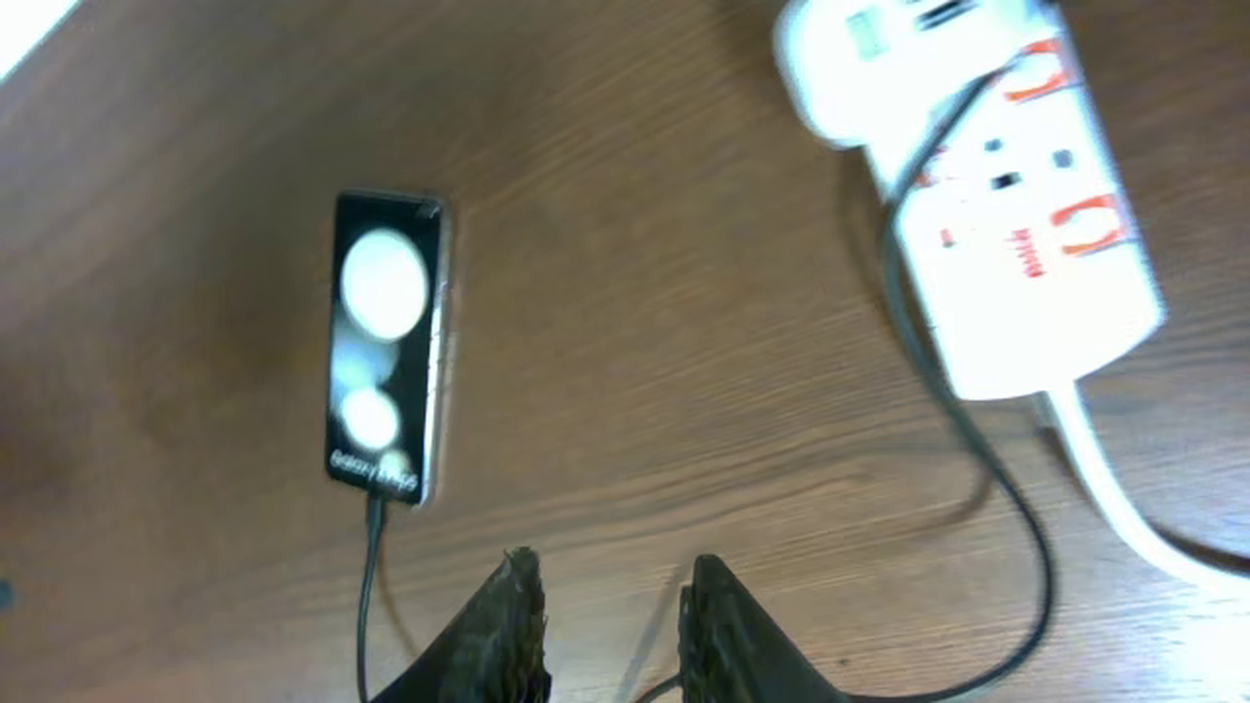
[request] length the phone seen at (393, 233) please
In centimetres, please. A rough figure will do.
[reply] ~16 cm
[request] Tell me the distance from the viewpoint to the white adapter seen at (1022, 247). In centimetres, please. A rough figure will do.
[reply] ~21 cm
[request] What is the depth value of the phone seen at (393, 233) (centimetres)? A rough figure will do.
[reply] ~33 cm
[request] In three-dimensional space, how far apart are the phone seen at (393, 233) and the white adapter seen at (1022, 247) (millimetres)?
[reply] ~278 mm
